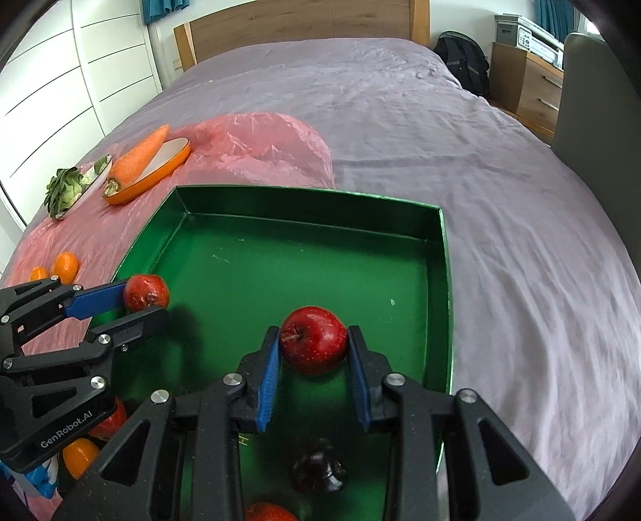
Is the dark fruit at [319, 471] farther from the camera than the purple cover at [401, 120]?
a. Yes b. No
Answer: b
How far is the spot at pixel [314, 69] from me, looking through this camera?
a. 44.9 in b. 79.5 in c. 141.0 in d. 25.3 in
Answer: d
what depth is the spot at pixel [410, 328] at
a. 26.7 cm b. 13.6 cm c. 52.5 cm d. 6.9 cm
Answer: b
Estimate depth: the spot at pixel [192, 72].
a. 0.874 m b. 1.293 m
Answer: a
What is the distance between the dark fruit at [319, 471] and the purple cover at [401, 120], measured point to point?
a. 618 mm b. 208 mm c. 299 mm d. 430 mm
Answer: d
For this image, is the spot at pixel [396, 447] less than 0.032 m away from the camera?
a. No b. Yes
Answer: a
